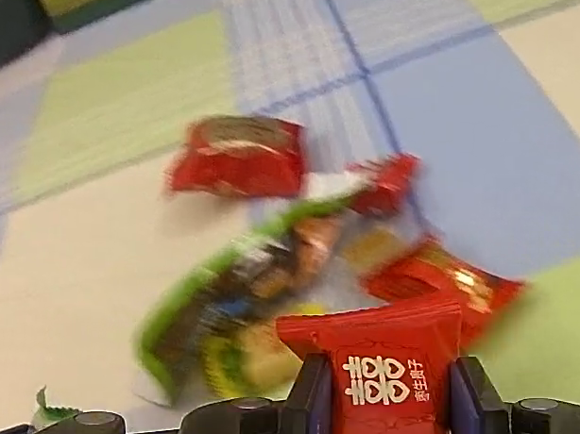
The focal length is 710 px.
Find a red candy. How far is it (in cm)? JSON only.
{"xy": [232, 154], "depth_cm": 30.7}
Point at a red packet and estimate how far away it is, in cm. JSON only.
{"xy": [427, 269], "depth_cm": 23.8}
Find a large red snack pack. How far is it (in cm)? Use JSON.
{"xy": [390, 354], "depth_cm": 14.1}
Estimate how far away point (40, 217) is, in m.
0.36
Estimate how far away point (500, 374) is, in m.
0.22
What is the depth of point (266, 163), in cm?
31.1
